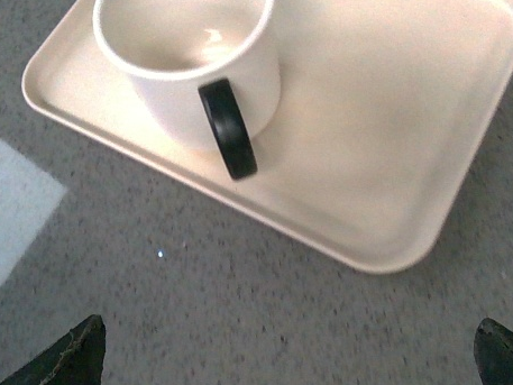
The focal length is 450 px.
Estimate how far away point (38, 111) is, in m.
0.329
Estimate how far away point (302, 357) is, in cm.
24.9
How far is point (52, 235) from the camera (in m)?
0.294
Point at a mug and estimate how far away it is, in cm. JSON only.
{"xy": [182, 23], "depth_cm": 27.1}
